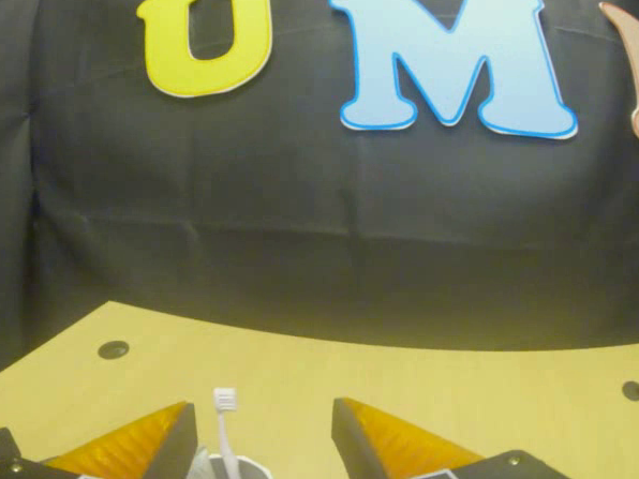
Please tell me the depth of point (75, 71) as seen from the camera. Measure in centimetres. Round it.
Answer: Its depth is about 56 cm.
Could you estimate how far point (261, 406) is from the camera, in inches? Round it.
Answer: Roughly 14 in from the viewpoint.
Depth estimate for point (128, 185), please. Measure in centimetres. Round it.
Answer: Maybe 61 cm.
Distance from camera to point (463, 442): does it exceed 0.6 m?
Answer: No
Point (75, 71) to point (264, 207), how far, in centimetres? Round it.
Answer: 60 cm
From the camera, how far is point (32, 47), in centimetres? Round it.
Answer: Around 52 cm.
